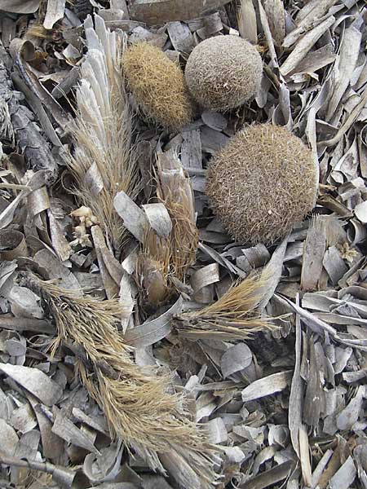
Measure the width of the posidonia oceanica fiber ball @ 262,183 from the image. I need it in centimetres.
5.9
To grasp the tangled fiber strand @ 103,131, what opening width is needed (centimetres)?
3.0
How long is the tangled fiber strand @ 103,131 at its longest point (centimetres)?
11.7
